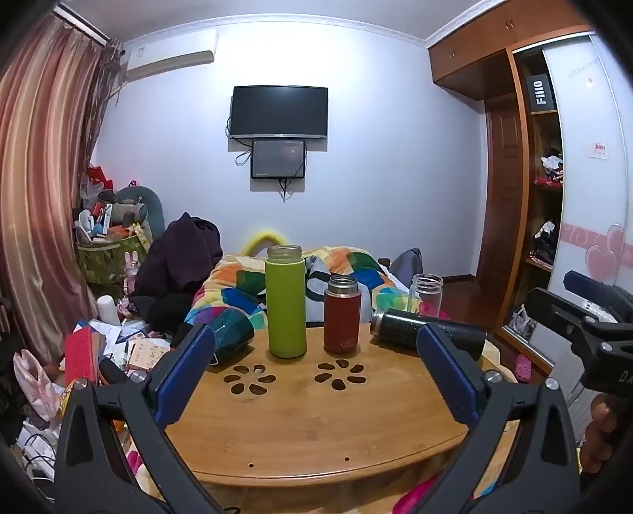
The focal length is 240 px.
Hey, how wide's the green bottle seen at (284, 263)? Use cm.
6.0 cm
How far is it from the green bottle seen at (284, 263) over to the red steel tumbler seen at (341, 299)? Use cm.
10.3 cm
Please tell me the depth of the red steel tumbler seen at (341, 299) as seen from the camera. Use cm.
37.0 cm
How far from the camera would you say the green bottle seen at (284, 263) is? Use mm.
350 mm
